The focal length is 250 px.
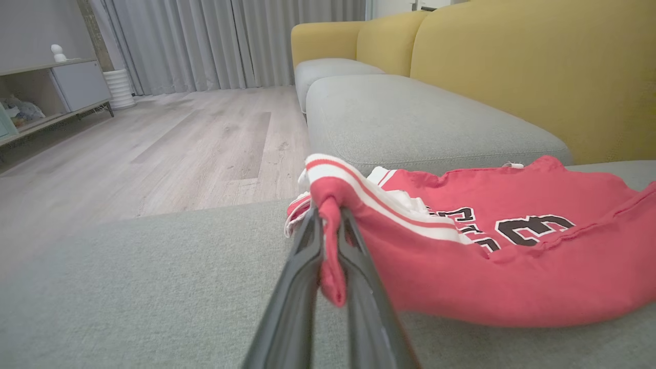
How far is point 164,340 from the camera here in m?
0.16

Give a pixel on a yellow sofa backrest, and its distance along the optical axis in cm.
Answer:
[513,62], 74.2 cm

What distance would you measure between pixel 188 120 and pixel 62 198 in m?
1.16

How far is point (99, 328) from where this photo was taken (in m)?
0.17

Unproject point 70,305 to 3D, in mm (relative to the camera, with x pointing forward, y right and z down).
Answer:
(192, -210, 90)

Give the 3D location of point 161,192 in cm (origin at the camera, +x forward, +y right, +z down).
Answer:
(106.1, -71.4, -1.1)

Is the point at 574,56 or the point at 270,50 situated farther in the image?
the point at 270,50

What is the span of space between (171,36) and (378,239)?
3822mm

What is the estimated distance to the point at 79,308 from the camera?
18.9 centimetres

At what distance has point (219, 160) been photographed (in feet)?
4.33

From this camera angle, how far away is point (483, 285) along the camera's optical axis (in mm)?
135

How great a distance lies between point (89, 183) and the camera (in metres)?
1.15

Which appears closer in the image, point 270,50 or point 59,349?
point 59,349

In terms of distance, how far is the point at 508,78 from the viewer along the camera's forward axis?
2.498 ft

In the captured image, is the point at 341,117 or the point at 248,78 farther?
the point at 248,78

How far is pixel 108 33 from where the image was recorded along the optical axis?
2667 mm

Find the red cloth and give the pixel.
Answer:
(487,271)

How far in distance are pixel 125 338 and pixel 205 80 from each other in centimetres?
366.6

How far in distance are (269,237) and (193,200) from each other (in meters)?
0.90
